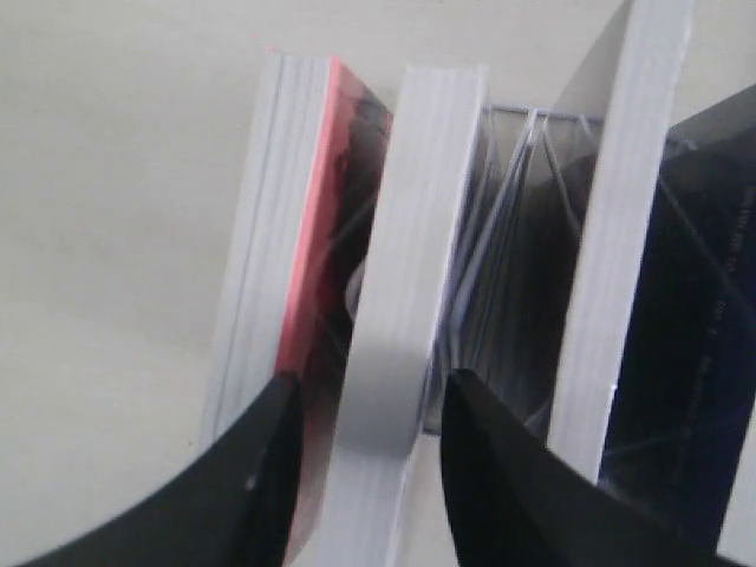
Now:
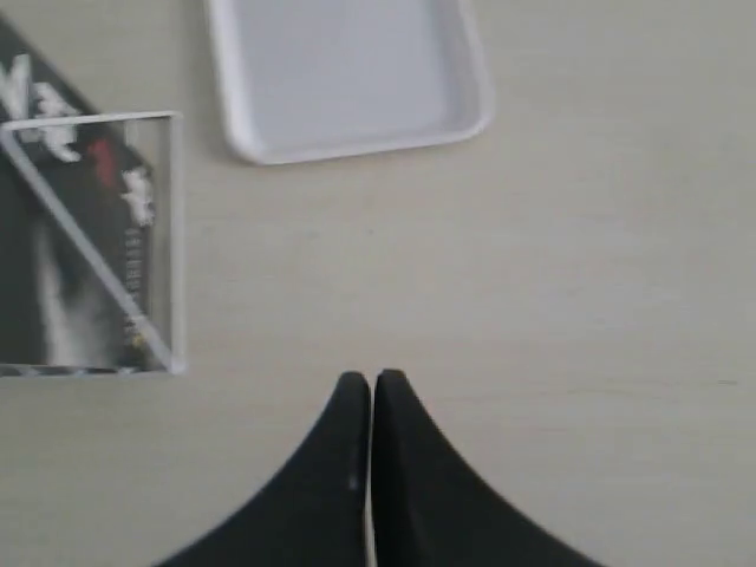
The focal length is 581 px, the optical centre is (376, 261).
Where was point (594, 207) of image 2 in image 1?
out of view
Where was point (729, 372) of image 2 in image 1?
out of view
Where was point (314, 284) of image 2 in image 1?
out of view
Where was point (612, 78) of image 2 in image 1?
out of view
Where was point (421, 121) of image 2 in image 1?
out of view
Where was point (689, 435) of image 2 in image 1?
out of view
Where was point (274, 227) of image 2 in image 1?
out of view
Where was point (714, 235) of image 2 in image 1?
out of view
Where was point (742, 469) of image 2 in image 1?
out of view
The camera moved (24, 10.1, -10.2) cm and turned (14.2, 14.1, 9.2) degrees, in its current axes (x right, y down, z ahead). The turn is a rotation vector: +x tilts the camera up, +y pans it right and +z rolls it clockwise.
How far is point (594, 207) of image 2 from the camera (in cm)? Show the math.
In image 1: out of view, so can't triangulate
Depth ≈ 42.9 cm
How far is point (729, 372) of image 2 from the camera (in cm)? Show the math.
In image 1: out of view, so can't triangulate
Depth ≈ 39.4 cm
